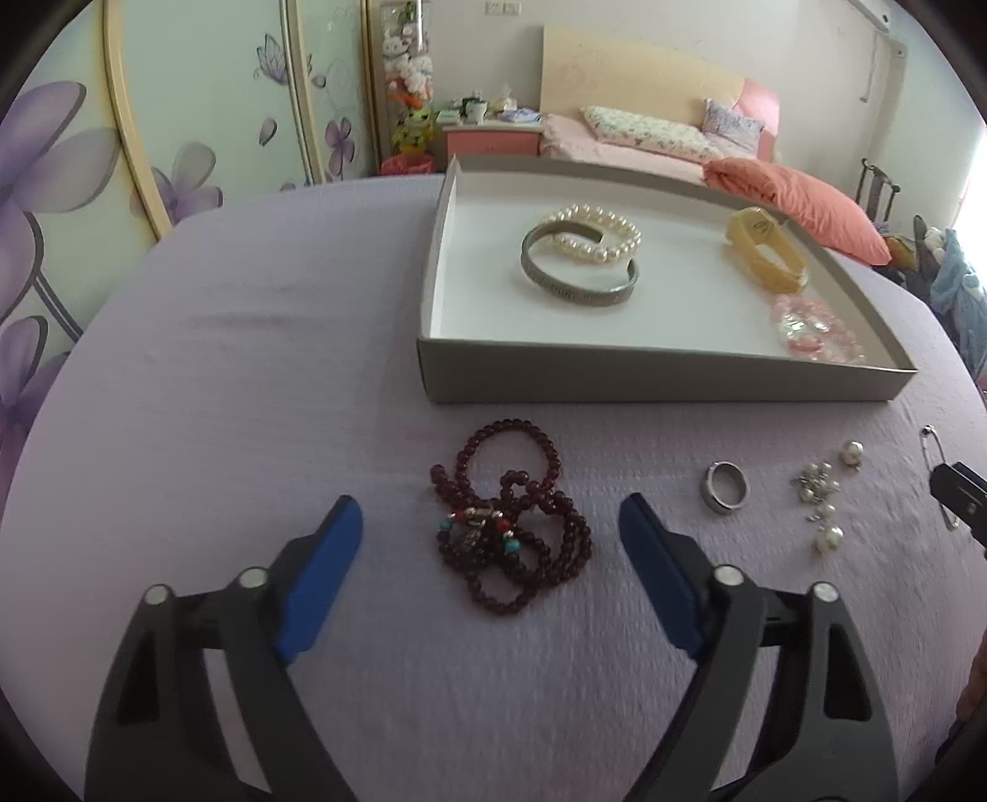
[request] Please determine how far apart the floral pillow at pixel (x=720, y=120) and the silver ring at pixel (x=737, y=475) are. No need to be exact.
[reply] Approximately 229 cm.
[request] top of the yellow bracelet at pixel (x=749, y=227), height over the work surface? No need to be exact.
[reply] Its top is 4 cm up.
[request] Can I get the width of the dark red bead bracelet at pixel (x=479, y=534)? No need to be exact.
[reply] Looks like 4 cm.
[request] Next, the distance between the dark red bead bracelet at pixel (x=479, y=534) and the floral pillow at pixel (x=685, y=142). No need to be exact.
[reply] Around 194 cm, point to point.
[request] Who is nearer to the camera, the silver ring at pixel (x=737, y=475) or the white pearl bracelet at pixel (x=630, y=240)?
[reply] The silver ring is nearer the lens.
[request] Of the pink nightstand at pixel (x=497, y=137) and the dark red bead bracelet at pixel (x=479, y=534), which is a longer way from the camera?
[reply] Probably the pink nightstand.
